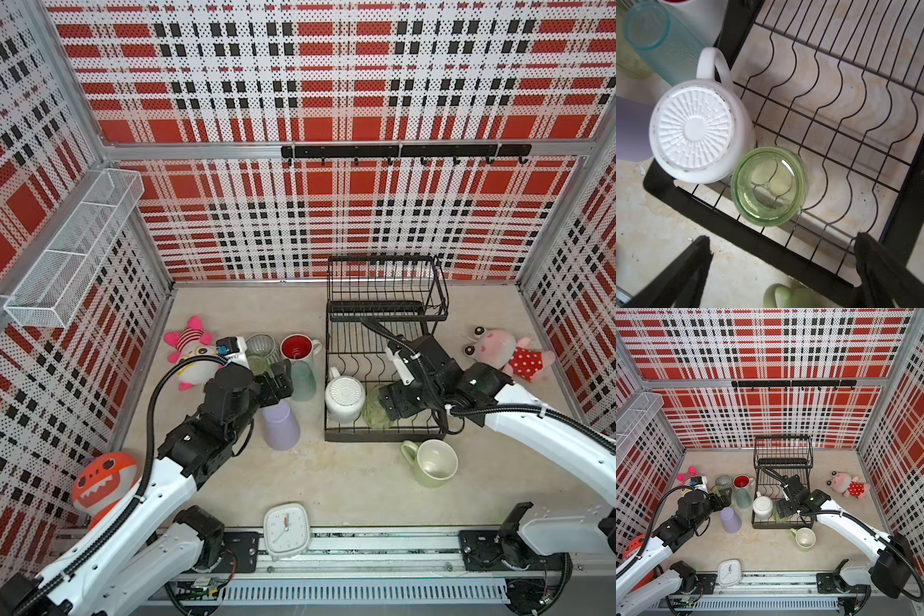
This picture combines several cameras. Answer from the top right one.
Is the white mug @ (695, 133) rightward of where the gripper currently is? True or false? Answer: False.
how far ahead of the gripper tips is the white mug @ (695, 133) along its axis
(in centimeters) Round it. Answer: 8 centimeters.
